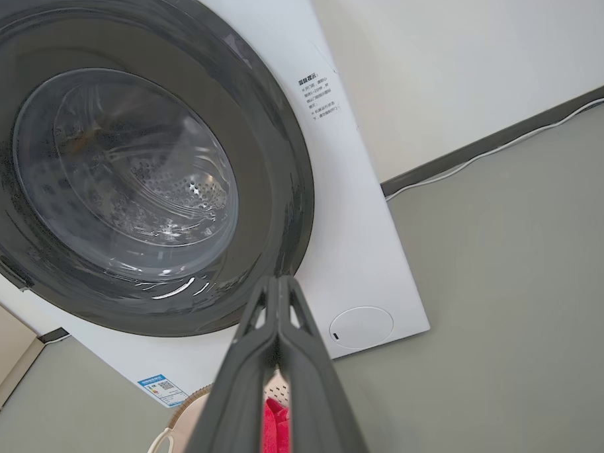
Question: Is the laundry basket @ [177, 422] less than 0.92 m away from where the picture was taken?
Answer: yep

Question: Is point [428, 24] less than 1.2 m away from where the picture was taken?
Answer: yep

Question: Is point [336, 319] less than 0.88 m away from where the picture was taken?
Answer: yep

Question: Is point [28, 127] less than 0.2 m away from where the picture was taken?
Answer: nope

Question: Is point [180, 360] less than 1.3 m away from where the picture was taken?
Answer: yep

Question: Is point [487, 383] less than 1 m away from where the picture was taken?
Answer: yep

Question: How much distance separates the camera from point [117, 288]?
Answer: 0.458 m

Question: Kindly provide the distance between the laundry basket @ [177, 422] and point [428, 24].
Answer: 0.849 m

